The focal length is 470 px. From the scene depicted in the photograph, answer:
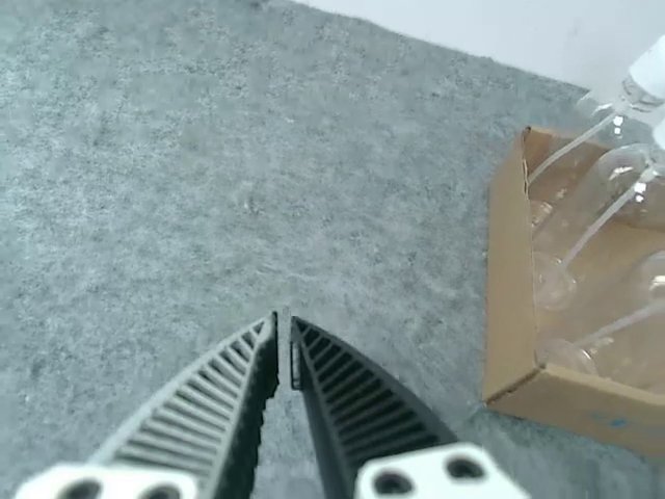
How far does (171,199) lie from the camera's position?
339 mm
